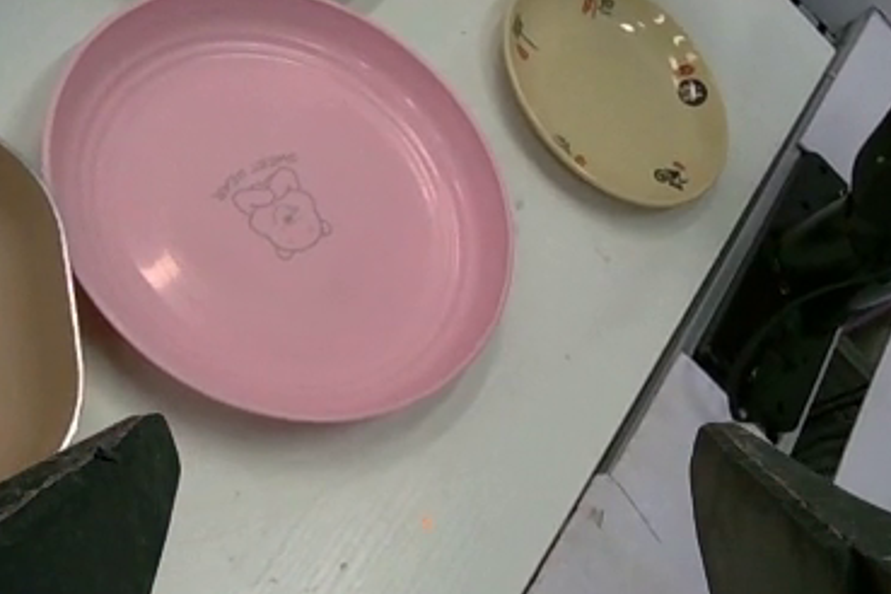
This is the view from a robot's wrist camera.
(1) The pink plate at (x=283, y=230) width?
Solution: The pink plate at (x=283, y=230) has a width of 198 mm.
